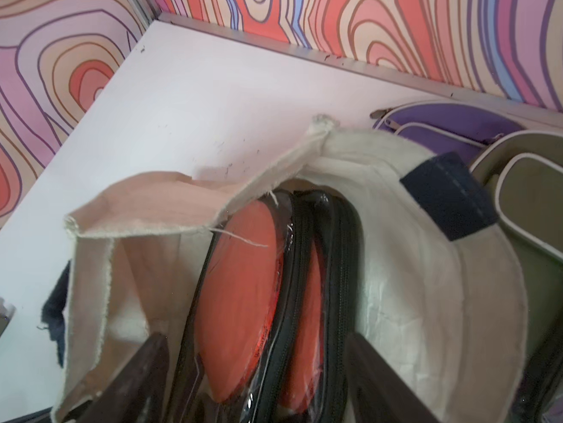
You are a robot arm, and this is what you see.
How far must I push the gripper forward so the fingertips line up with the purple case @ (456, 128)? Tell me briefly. The approach-axis offset between the TCP and the purple case @ (456, 128) is 10.5 in.
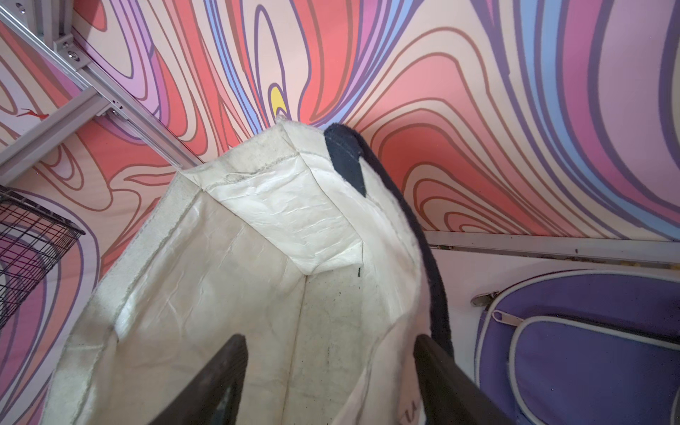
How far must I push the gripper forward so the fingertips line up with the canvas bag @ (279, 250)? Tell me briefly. The approach-axis offset between the TCP and the canvas bag @ (279, 250) is 8.1 in.
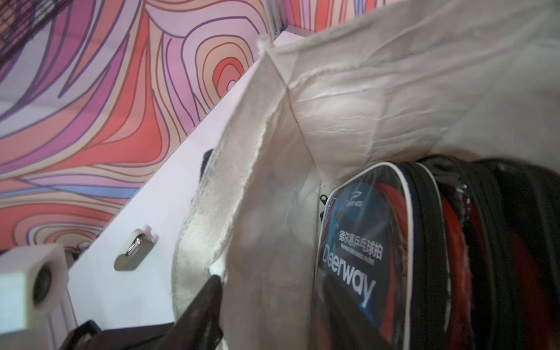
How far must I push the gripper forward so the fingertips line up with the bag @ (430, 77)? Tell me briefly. The approach-axis offset between the TCP and the bag @ (430, 77) is 2.5 in.
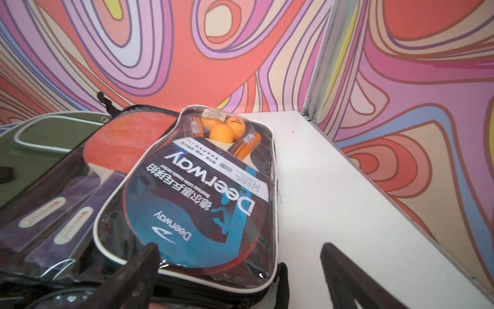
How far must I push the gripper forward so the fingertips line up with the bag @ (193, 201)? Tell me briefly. The approach-axis offset between the TCP and the bag @ (193, 201) is 3.0 in.
